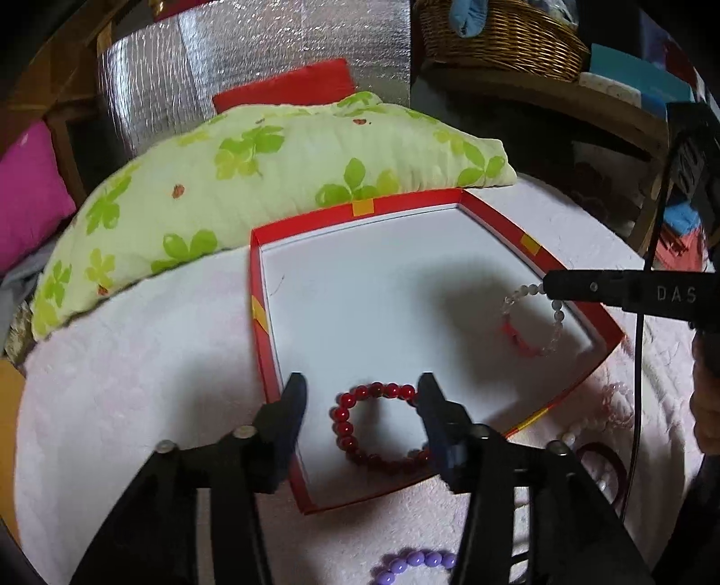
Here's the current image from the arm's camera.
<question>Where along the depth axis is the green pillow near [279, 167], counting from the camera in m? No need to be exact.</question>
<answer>I'd estimate 0.30 m.</answer>
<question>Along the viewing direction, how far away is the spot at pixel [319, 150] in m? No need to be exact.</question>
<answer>Its depth is about 0.30 m.</answer>
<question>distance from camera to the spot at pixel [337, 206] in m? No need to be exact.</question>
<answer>About 0.29 m from the camera.</answer>
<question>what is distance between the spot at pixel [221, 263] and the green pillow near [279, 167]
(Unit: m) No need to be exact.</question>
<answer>The distance is about 0.14 m.</answer>
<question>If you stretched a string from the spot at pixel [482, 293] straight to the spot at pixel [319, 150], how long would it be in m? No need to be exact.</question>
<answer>Somewhere around 0.26 m.</answer>
